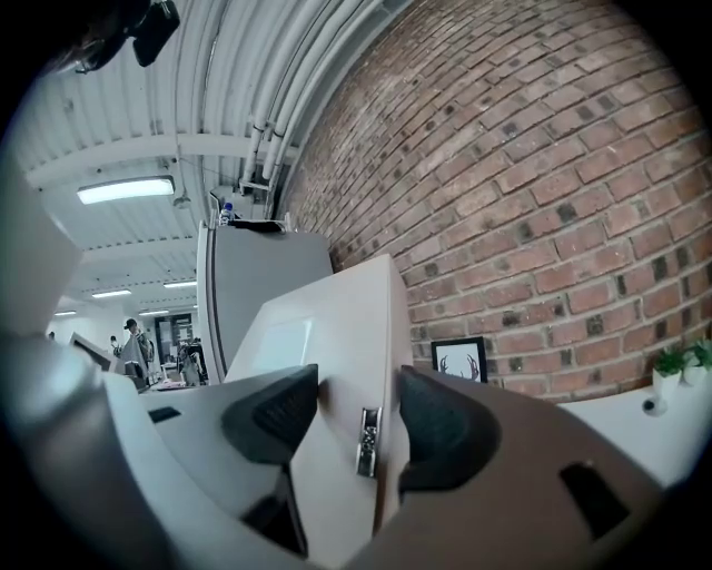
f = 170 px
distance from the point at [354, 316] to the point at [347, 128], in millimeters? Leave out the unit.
1058
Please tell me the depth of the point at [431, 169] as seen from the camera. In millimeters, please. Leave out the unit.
425
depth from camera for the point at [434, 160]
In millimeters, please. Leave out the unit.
412
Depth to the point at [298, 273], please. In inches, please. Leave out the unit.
27.0
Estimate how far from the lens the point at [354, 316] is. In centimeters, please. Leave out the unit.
12.8
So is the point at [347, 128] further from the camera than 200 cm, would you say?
no
